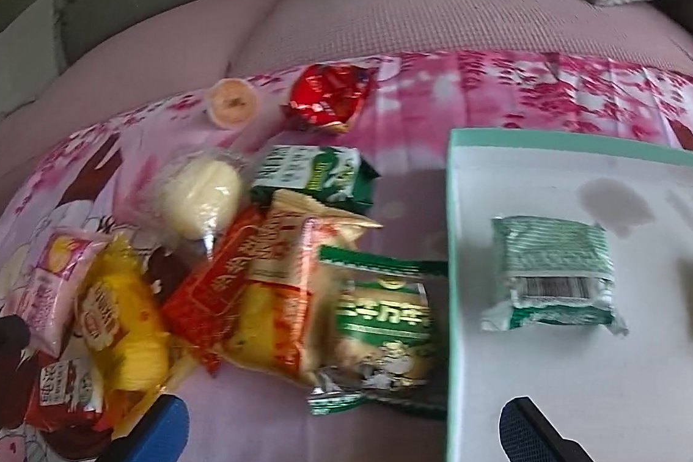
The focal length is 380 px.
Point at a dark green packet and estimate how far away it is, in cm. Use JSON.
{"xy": [312, 175], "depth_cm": 21.5}
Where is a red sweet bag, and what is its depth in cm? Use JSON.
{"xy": [328, 95], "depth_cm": 24.0}
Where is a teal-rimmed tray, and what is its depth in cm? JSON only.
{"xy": [558, 407], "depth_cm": 14.7}
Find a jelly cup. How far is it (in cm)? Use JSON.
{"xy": [231, 101], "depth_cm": 29.7}
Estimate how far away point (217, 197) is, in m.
0.221
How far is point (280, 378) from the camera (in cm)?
18.7
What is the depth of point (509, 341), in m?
0.169
